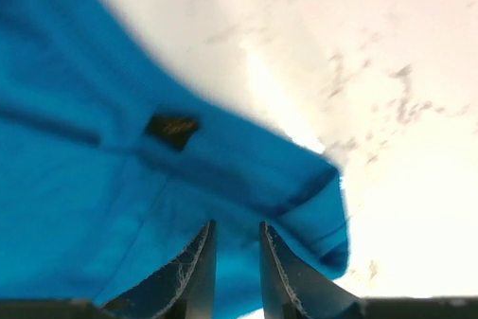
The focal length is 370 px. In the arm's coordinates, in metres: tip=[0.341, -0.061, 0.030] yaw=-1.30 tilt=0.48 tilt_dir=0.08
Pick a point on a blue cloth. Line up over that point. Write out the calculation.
Blue cloth: at (65, 203)
Spot straight below the gripper: (233, 212)
Error right in the picture ≈ -0.070 m
Error up in the picture ≈ 0.009 m
Picture right, in the arm's axes = (cos(yaw), sin(yaw)) = (cos(-1.30), sin(-1.30)) = (0.267, -0.964)
Picture up, in the arm's axes = (-sin(yaw), cos(yaw)) = (0.964, 0.267)
Move = error right × picture right + error up × picture up = -0.070 × (0.267, -0.964) + 0.009 × (0.964, 0.267) = (-0.010, 0.070) m
New position = tip + move = (0.341, -0.061) + (-0.010, 0.070) = (0.331, 0.009) m
Length of the move = √((-0.010)² + 0.070²) = 0.071 m
Lined up to begin with (within 0.02 m)? 0.071 ≥ 0.02, so no
